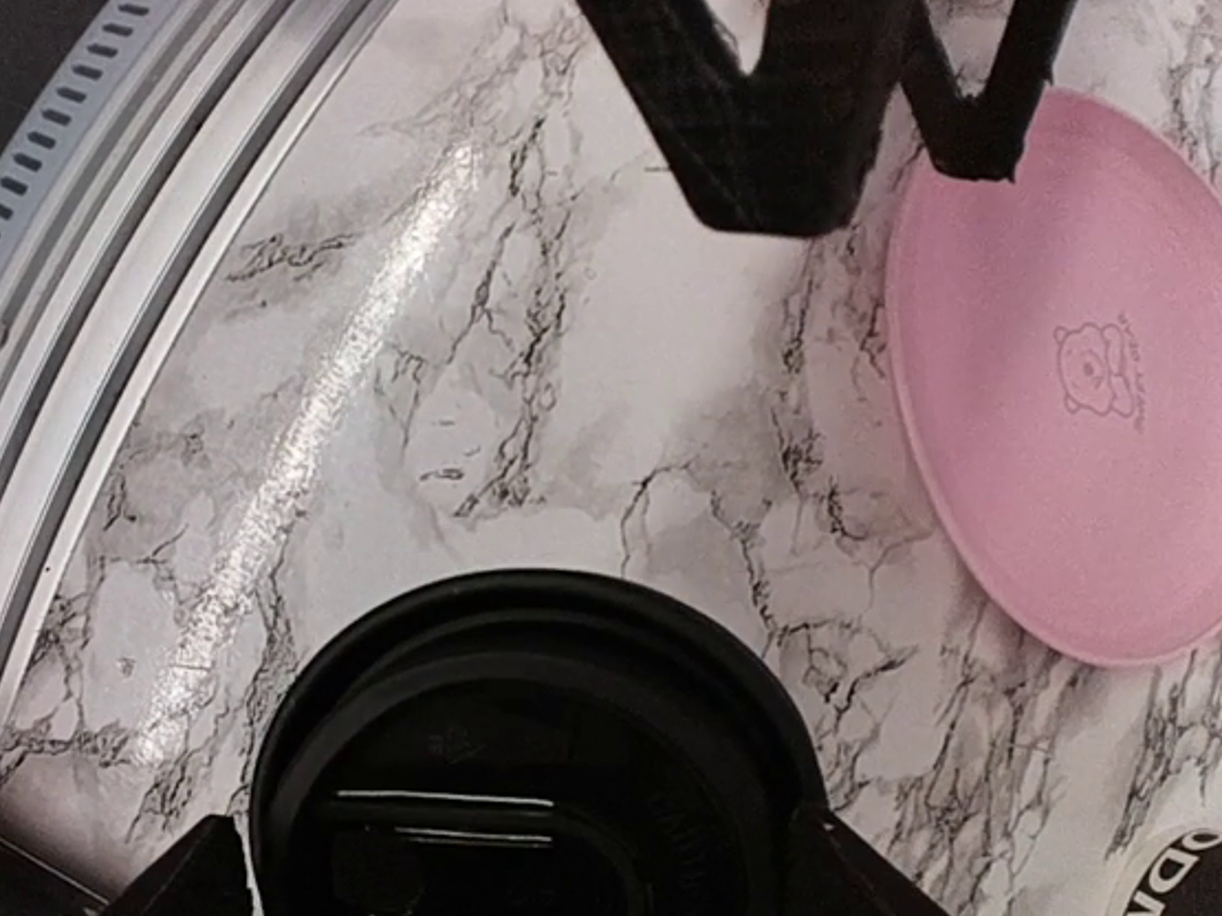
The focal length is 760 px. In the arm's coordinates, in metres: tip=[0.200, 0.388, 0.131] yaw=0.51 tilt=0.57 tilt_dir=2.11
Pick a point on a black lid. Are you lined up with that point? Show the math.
Black lid: pixel (531, 780)
Where the gripper would land: (514, 858)
Error right in the picture ≈ 0.003 m
Error up in the picture ≈ 0.012 m
Picture right, in the arm's axes = (cos(yaw), sin(yaw)) = (cos(0.51), sin(0.51)) = (0.873, 0.488)
Picture up, in the arm's axes = (-sin(yaw), cos(yaw)) = (-0.488, 0.873)
Move = error right × picture right + error up × picture up = 0.003 × (0.873, 0.488) + 0.012 × (-0.488, 0.873) = (-0.003, 0.012) m
Target = tip + move = (0.200, 0.388) + (-0.003, 0.012) = (0.197, 0.400) m
Distance to move = √((-0.003)² + 0.012²) = 0.012 m
Lined up (within 0.02 m)? 0.012 < 0.02, so yes
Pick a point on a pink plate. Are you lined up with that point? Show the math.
Pink plate: pixel (1060, 300)
Where the gripper would land: (514, 858)
Error right in the picture ≈ 0.191 m
Error up in the picture ≈ 0.125 m
Picture right, in the arm's axes = (cos(yaw), sin(yaw)) = (cos(0.51), sin(0.51)) = (0.873, 0.488)
Picture up, in the arm's axes = (-sin(yaw), cos(yaw)) = (-0.488, 0.873)
Move = error right × picture right + error up × picture up = 0.191 × (0.873, 0.488) + 0.125 × (-0.488, 0.873) = (0.106, 0.202) m
Target = tip + move = (0.200, 0.388) + (0.106, 0.202) = (0.306, 0.590) m
Distance to move = √(0.106² + 0.202²) = 0.228 m
Lined up (within 0.02 m)? 0.228 ≥ 0.02, so no
